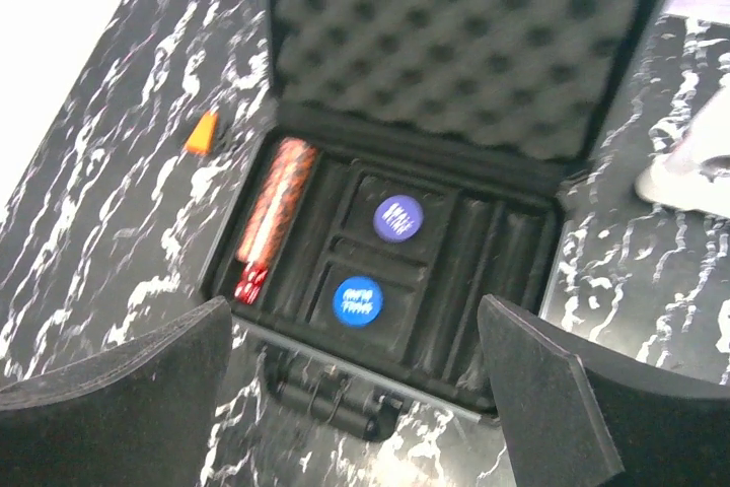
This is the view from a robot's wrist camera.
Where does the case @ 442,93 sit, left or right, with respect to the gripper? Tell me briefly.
The case @ 442,93? right.
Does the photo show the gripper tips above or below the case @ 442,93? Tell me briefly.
The gripper tips appear below the case @ 442,93 in the photo.
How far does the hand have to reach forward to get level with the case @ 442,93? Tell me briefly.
Approx. 28.2 cm.
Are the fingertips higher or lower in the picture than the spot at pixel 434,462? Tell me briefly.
In the picture, the fingertips appear higher than the spot at pixel 434,462.
